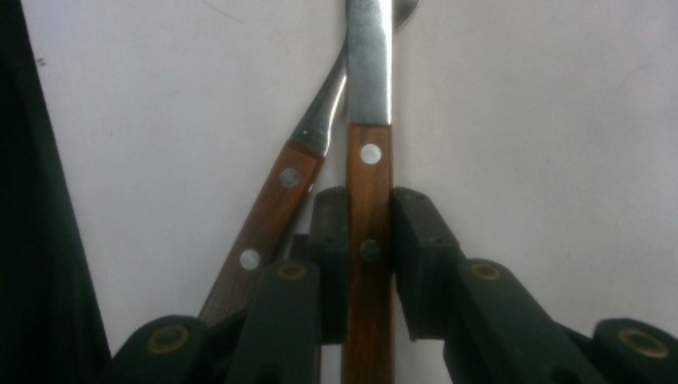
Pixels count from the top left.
Input: Is the camera closer to the fork handle at x=272, y=216 than to pixel x=674, y=221?
Output: Yes.
Input: what's the gap in depth from pixel x=394, y=221 to pixel x=146, y=277
[cm]
Output: The gap is 2.4 centimeters.
Input: If I'm looking through this camera, how far away is the knife handle at x=368, y=199 in cm?
Output: 8.6 centimeters.
